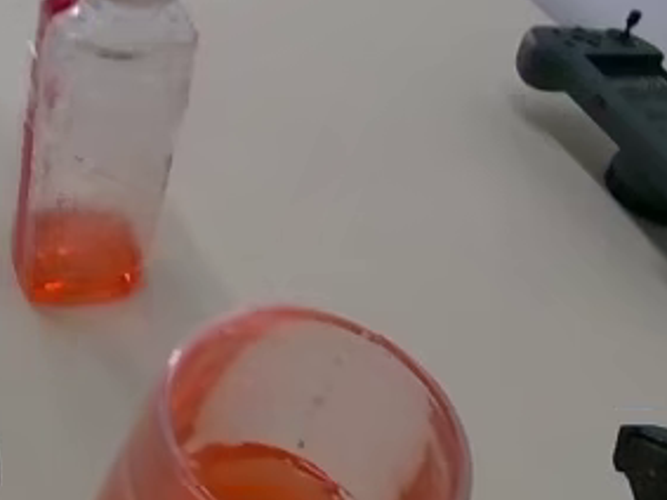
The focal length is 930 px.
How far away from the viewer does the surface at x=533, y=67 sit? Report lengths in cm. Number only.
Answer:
64.5
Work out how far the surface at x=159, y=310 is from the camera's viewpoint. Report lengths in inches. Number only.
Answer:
16.3
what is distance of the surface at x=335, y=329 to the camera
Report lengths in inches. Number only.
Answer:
7.6
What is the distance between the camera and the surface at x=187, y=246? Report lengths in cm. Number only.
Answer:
45.0
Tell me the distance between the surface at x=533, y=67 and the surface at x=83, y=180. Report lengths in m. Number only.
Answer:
0.377
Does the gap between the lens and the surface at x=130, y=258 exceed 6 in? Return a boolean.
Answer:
True
